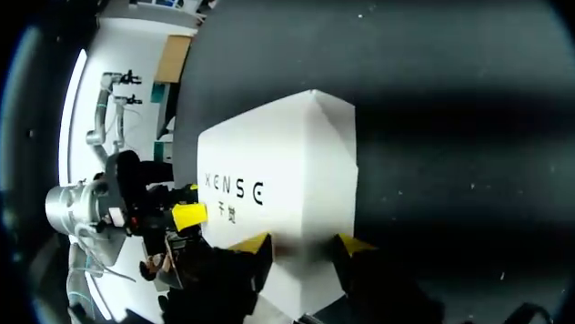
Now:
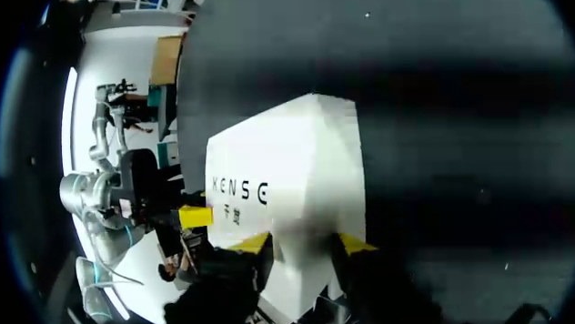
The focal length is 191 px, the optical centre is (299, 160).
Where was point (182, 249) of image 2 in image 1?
[165, 250]
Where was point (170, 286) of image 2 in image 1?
[150, 287]
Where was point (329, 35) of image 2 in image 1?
[330, 35]
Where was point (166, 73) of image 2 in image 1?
[171, 71]
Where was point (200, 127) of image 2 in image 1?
[197, 124]
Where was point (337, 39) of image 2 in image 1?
[336, 39]
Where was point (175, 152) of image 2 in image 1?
[170, 152]
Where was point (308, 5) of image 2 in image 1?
[314, 9]
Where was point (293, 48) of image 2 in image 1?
[294, 48]
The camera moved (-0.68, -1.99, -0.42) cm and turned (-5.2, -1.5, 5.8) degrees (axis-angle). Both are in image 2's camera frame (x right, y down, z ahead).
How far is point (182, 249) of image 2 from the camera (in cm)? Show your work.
Match in image 1: (165, 250)
Lens distortion: too large to triangulate
Estimated depth ≈ 163.2 cm
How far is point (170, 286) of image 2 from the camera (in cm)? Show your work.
Match in image 1: (150, 287)
Lens distortion: too large to triangulate
Estimated depth ≈ 222.9 cm
